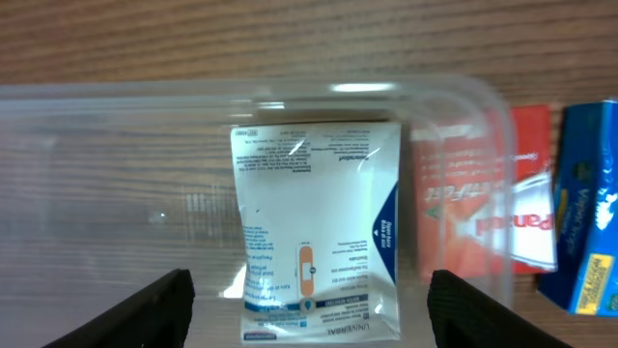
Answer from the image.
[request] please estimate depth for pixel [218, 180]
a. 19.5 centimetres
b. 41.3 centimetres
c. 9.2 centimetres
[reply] a. 19.5 centimetres
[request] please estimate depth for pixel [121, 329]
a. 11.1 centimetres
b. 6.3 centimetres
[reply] b. 6.3 centimetres
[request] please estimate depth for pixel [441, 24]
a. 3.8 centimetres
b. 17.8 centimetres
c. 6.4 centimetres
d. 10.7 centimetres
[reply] b. 17.8 centimetres
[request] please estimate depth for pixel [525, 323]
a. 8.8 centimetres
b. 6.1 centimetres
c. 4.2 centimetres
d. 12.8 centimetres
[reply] b. 6.1 centimetres
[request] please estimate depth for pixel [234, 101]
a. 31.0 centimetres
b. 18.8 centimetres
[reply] b. 18.8 centimetres
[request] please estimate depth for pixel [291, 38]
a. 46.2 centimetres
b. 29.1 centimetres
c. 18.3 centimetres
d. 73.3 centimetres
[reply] c. 18.3 centimetres
